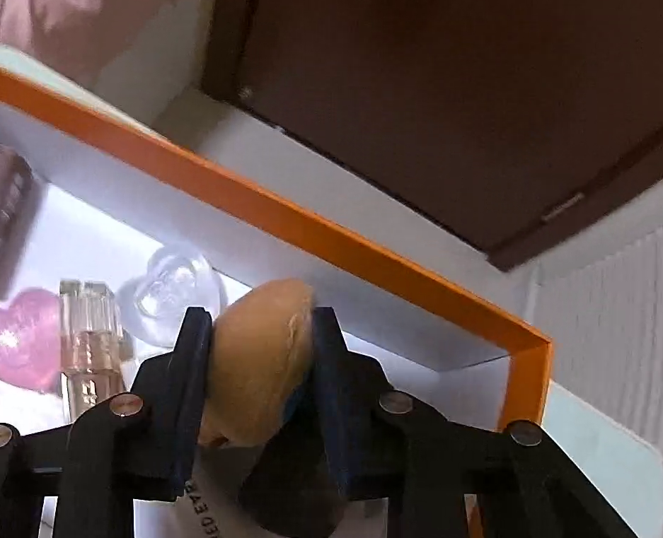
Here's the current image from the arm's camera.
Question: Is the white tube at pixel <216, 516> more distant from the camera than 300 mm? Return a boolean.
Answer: false

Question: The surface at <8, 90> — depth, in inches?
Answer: approx. 4.0 in

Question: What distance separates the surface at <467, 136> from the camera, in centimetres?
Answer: approx. 69.7 cm

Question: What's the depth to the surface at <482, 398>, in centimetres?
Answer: approx. 14.4 cm

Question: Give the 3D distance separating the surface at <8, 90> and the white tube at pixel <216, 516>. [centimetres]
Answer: approx. 16.2 cm

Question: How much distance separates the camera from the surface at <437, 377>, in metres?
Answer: approx. 0.176 m

